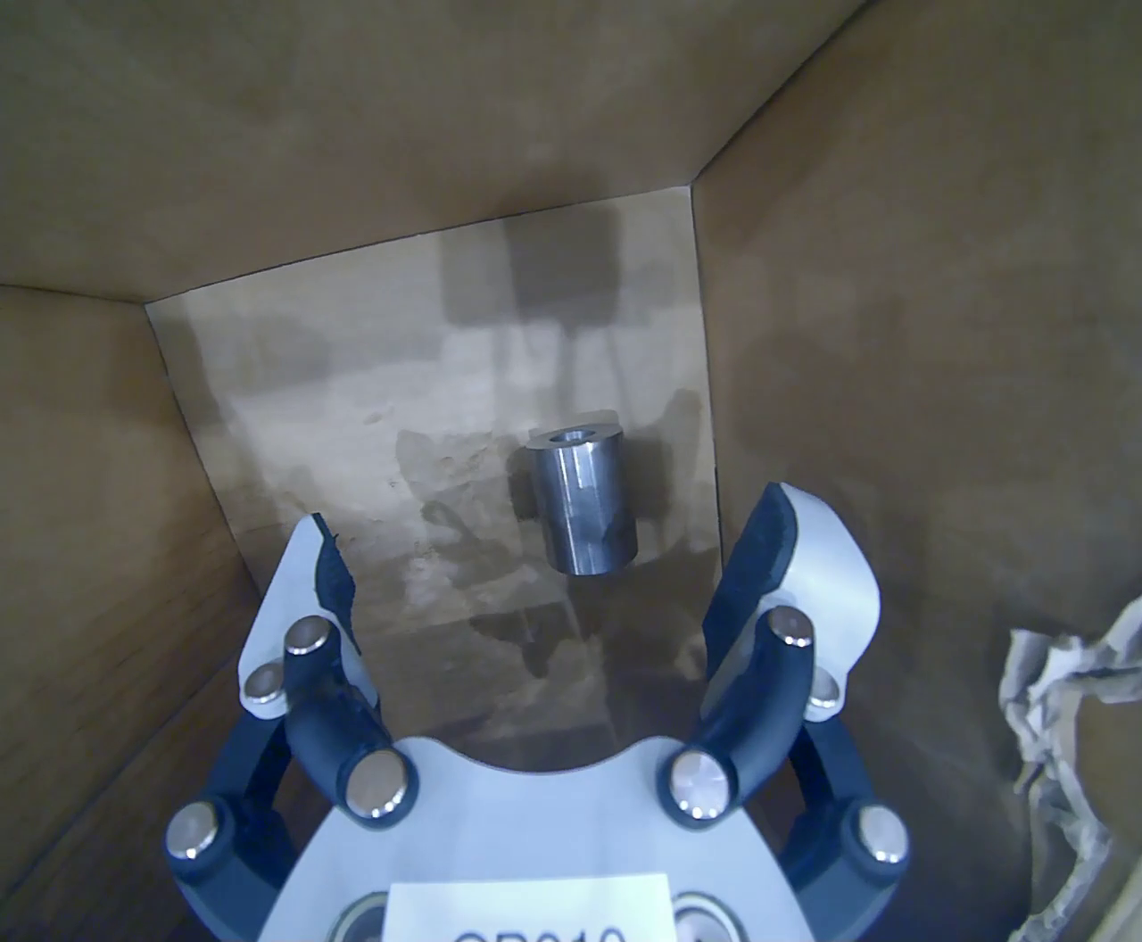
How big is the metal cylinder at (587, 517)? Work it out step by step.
Physical span ≈ 5.9 cm
Endpoints: (571, 426), (598, 574)
Span in the image = √((598 - 571)² + (574 - 426)²) = 150 px
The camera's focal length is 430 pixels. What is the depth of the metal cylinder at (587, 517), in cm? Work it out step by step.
Distance from the camera = focal length · physical span / span in the image = 430 · 5.9 / 150 = 16.9 cm
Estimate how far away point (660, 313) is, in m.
0.178
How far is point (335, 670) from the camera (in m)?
0.076
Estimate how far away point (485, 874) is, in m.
0.051
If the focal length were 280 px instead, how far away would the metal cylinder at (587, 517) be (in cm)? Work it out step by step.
Distance from the camera = focal length · physical span / span in the image = 280 · 5.9 / 150 = 11.0 cm
